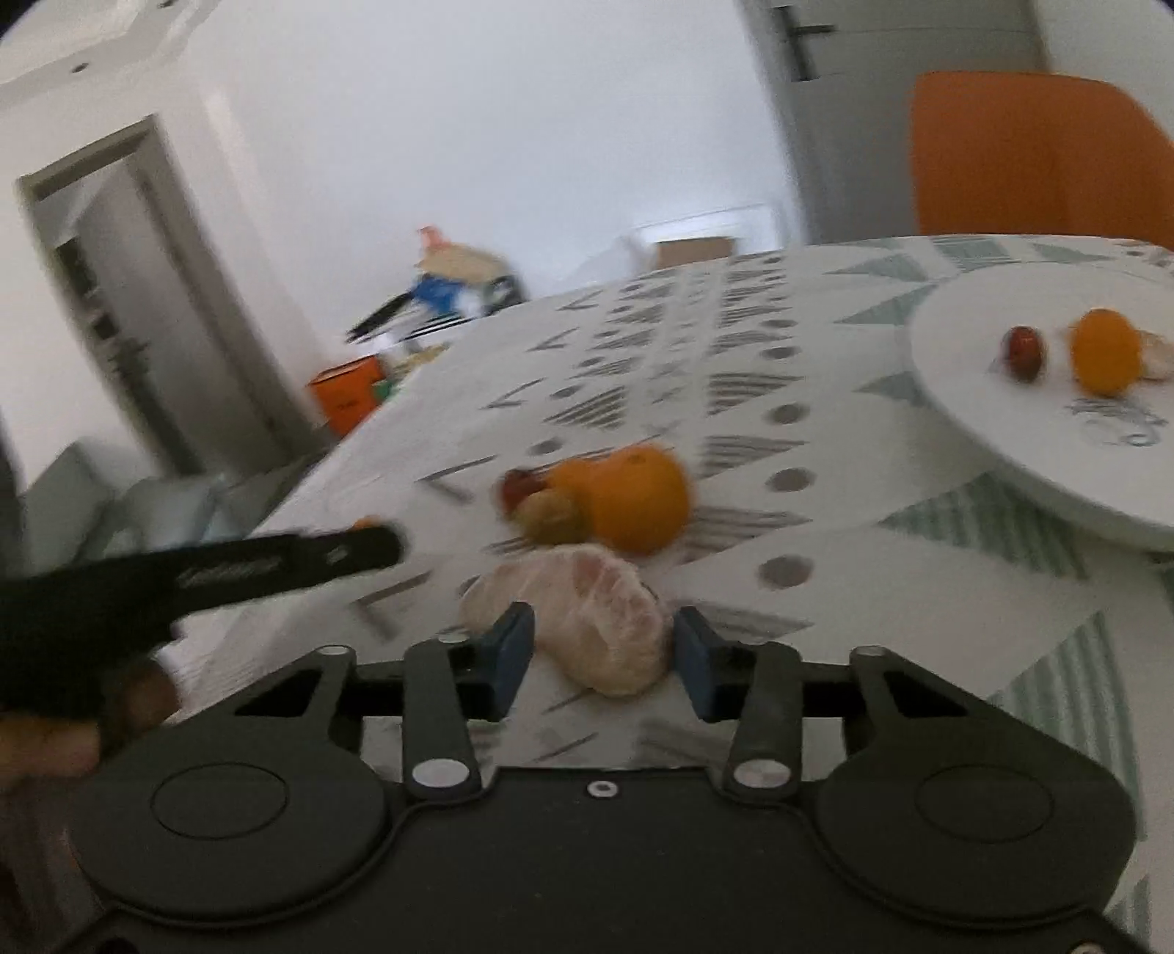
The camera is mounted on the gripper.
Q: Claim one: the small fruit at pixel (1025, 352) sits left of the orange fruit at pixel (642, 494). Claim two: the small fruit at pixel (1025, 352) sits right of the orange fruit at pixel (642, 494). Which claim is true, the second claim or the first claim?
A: the second claim
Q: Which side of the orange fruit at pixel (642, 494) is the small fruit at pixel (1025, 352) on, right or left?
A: right
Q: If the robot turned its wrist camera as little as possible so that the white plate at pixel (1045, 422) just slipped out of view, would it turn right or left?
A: left
